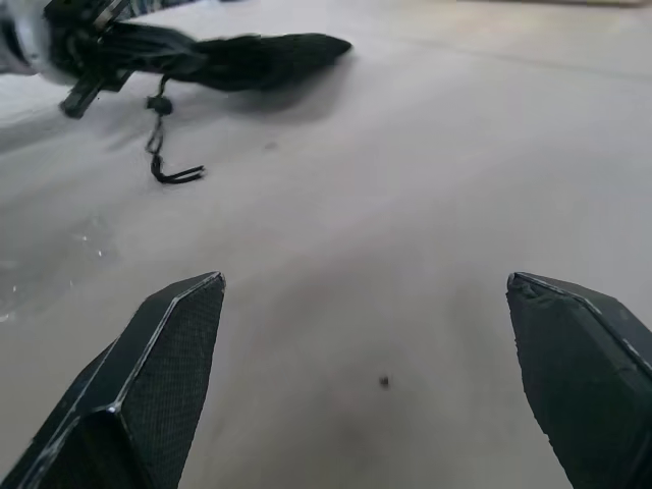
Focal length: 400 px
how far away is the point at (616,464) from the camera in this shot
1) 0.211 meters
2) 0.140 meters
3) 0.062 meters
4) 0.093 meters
3
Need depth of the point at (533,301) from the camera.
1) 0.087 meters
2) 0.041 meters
1
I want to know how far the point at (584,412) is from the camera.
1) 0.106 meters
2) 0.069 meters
2
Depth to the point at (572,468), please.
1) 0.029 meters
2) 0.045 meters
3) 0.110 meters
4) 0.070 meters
4
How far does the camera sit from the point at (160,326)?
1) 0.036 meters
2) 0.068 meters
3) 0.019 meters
2
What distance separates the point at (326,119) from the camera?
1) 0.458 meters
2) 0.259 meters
2
